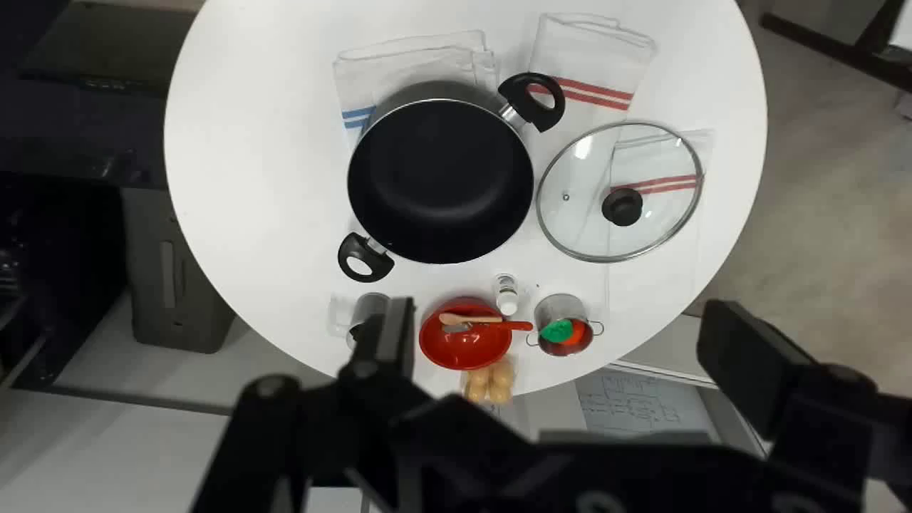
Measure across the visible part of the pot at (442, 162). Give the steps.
Real span ≈ 26.2 cm
Edges: (441, 81), (458, 261)
Span in the image = √((458 - 441)² + (261 - 81)²) = 181 px
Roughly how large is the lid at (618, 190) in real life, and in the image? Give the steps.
Real span ≈ 25.1 cm
Edges: (542, 229), (696, 152)
Span in the image = √((696 - 542)² + (229 - 152)²) = 172 px
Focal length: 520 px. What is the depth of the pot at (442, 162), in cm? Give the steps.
Depth = focal length · real span / span in the image = 520 · 26.2 / 181 = 75.3 cm
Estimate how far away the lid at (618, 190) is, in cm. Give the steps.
Depth = focal length · real span / span in the image = 520 · 25.1 / 172 = 75.9 cm
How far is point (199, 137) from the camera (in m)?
0.754
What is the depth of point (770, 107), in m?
1.619
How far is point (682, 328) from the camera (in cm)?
187.2
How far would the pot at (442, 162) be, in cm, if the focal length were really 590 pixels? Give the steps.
Depth = focal length · real span / span in the image = 590 · 26.2 / 181 = 85.4 cm
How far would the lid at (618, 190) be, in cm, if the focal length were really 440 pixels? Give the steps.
Depth = focal length · real span / span in the image = 440 · 25.1 / 172 = 64.2 cm
